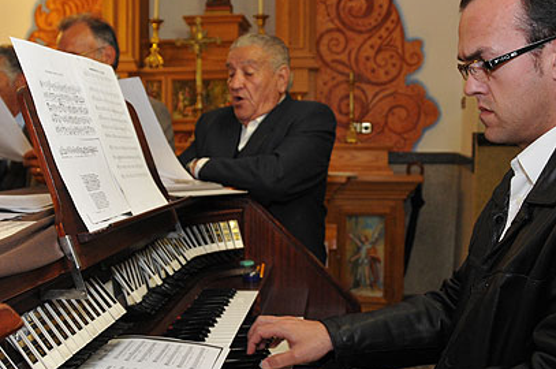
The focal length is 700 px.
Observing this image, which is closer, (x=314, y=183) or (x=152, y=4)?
(x=314, y=183)

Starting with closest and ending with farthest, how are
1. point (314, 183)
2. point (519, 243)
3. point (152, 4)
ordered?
point (519, 243) → point (314, 183) → point (152, 4)

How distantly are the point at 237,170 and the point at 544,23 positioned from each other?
161cm

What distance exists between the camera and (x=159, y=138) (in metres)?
2.49

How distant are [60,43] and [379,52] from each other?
361cm

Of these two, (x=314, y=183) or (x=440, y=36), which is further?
(x=440, y=36)

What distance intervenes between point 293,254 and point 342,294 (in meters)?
0.22

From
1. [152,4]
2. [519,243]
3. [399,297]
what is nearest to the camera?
[519,243]

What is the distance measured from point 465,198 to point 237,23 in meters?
2.59

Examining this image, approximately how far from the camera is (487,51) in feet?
4.99

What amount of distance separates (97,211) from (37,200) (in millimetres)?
413

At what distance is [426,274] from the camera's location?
6485mm

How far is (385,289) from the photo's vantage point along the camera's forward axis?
18.7 feet

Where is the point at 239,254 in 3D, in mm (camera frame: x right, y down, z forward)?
(-136, 250, 2494)

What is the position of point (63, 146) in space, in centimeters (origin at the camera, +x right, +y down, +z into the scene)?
(-42, -7, 136)

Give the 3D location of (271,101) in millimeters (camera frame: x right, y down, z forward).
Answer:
(-34, -402, 3425)

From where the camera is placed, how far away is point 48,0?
698 cm

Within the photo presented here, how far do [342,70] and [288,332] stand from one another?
5.08 m

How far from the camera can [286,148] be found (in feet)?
10.1

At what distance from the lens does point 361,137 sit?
21.4 ft

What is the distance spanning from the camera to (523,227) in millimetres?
1435

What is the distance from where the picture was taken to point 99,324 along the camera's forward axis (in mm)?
1453

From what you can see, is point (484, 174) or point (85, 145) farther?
point (484, 174)
